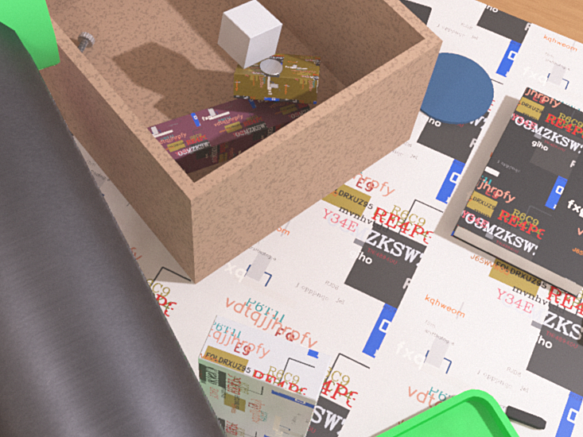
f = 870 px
**Quick one: depth of the box at (283, 84)?**
0.905m

**I'd like the distance from the camera to the book at (545, 194).**
0.940m

**Find the real distance, not the image one, between the coin at (271, 67) and the surface at (313, 244).**
0.191m

**What distance is there between the coaster at (457, 90) and the book at (545, 194)?**
0.171m

**Depth ordering question: the coin at (271, 67) in front of the surface at (170, 15) relative to the camera? Return a boolean.**
true

**Is the coaster at (457, 90) more in the foreground than the surface at (64, 411)? Return a boolean.**
false

**If I'm looking through this camera, how far away is the surface at (313, 244)?**
0.919m

**From where this photo was taken, how far away is the surface at (401, 106)?**
0.899m

